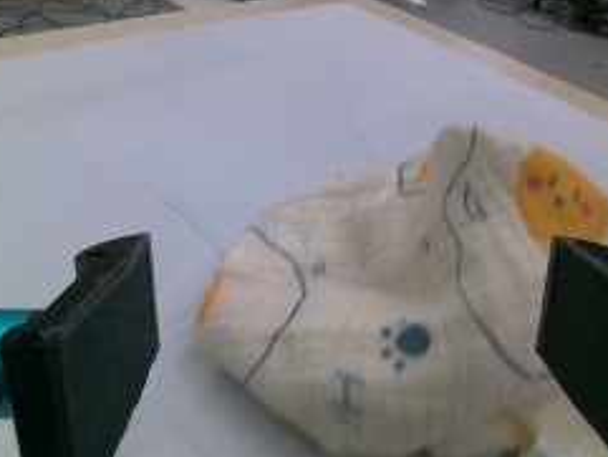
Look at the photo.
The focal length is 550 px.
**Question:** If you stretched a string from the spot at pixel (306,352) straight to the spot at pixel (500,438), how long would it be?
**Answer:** 67 millimeters

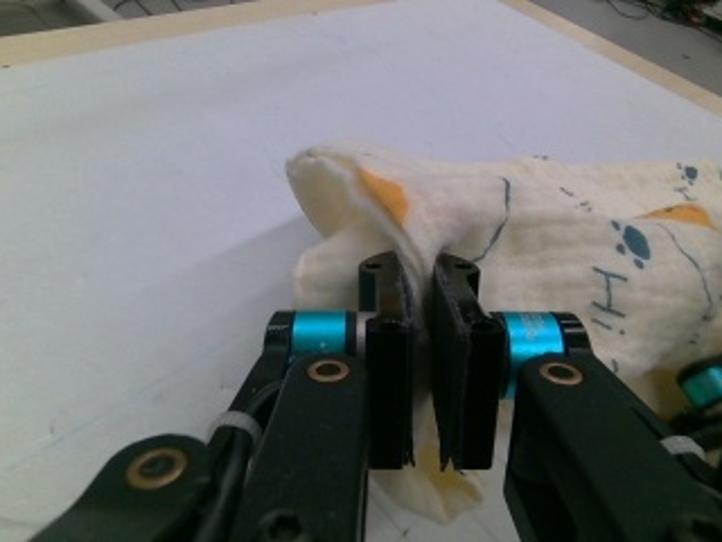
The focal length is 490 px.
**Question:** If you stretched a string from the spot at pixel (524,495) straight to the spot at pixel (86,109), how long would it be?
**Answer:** 255 millimeters

